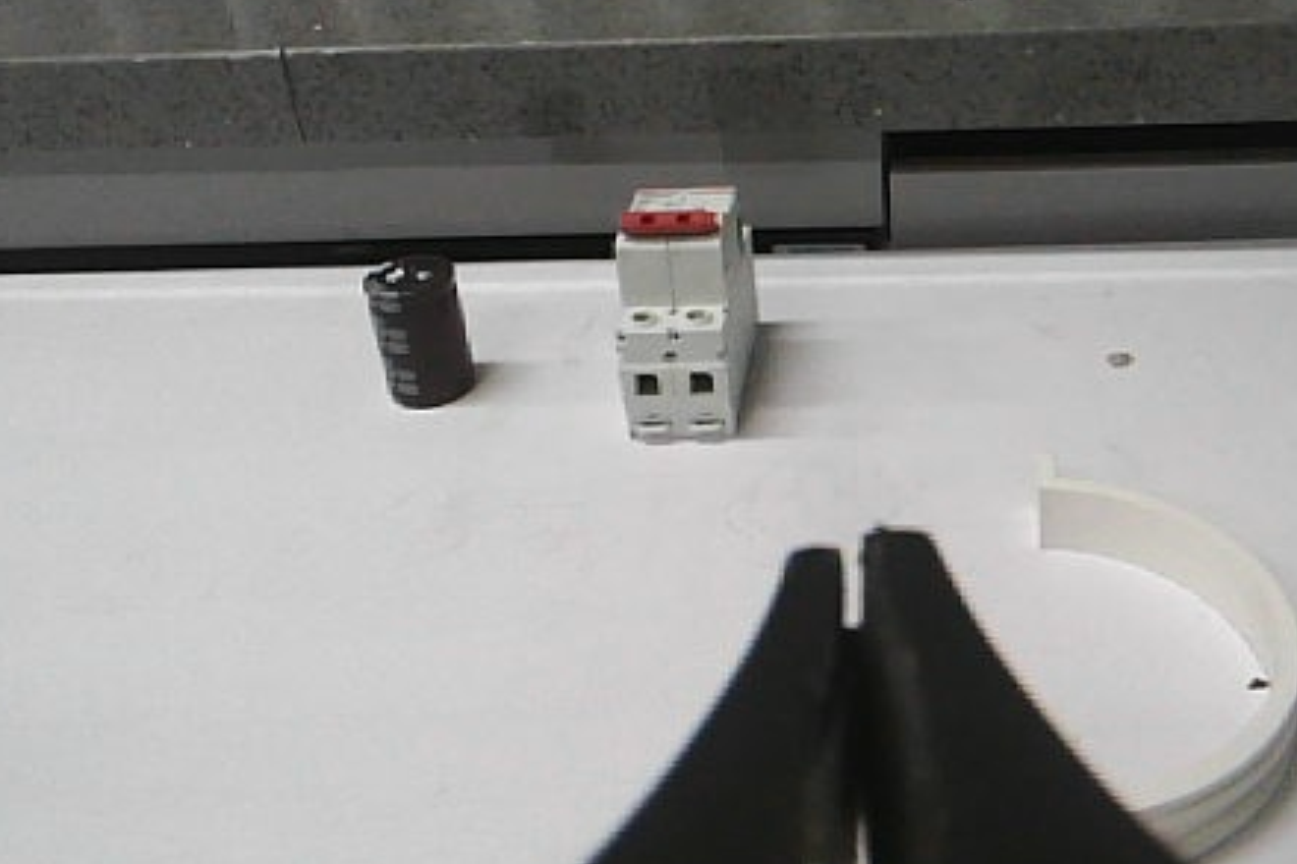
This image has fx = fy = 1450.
**Question:** Does the width of the black cylinder at <420, 334> exceed 5.2 centimetres?
**Answer:** nope

**Question:** Need to know how long the black cylinder at <420, 334> is before moving on.
**Answer:** approx. 5.3 centimetres

**Question:** camera to the black cylinder at <420, 334> distance pls
**Answer:** approx. 49.3 centimetres

